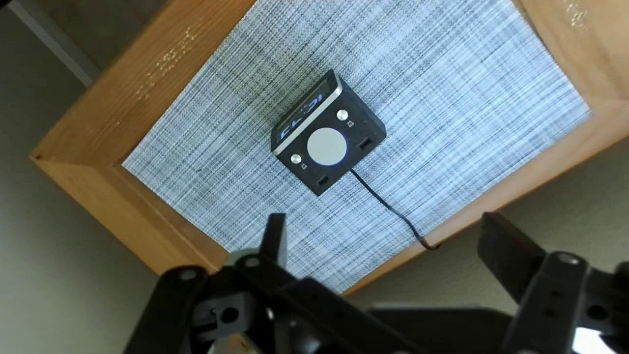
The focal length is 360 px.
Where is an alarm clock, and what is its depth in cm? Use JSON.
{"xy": [314, 148], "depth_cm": 35.6}
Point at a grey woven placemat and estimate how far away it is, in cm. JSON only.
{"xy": [211, 137], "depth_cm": 43.0}
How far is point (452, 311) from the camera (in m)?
0.095
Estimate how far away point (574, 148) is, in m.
0.401
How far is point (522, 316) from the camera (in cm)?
8.1
